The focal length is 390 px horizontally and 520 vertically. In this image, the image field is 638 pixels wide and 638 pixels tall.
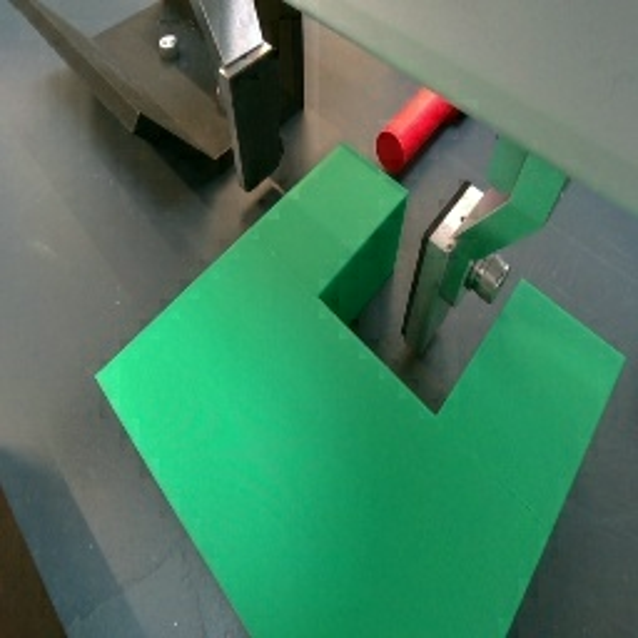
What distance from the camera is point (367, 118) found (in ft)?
0.65

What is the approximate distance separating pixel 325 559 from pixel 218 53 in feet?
0.41

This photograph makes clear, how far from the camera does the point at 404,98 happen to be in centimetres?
20.4

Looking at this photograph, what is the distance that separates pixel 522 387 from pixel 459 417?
18mm

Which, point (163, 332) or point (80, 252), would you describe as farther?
point (80, 252)

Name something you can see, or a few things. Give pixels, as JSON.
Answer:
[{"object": "fixture", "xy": [148, 88]}]

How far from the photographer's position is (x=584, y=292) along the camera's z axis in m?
0.15

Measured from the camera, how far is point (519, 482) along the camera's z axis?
87 millimetres

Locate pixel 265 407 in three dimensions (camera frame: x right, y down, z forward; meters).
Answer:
(-0.012, 0.017, 0.097)

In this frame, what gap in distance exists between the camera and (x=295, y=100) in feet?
0.64

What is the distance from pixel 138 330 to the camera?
0.14 metres

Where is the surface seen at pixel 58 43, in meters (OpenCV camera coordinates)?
(-0.109, -0.089, 0.165)

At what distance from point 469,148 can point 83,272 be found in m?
0.18

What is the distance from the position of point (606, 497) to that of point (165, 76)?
0.23 meters

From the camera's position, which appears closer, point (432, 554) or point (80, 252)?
point (432, 554)

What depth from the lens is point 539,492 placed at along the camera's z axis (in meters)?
0.09

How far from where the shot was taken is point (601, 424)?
0.12 m

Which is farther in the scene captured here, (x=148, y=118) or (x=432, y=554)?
(x=148, y=118)
